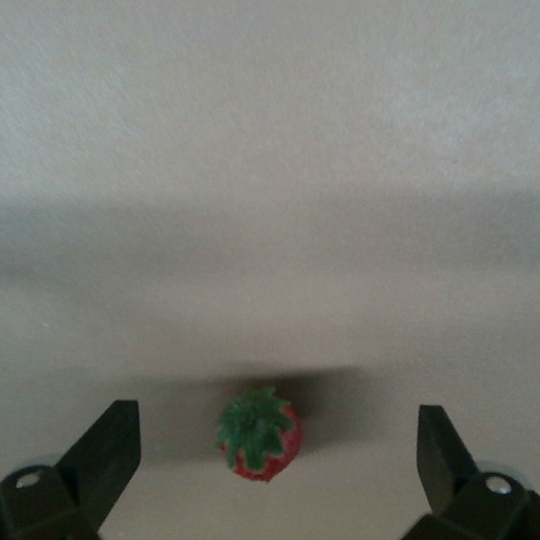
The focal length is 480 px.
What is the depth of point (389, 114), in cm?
17.3
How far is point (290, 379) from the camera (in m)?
0.188
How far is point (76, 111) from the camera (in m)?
0.166
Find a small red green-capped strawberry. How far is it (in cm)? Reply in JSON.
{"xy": [260, 429], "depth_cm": 17.2}
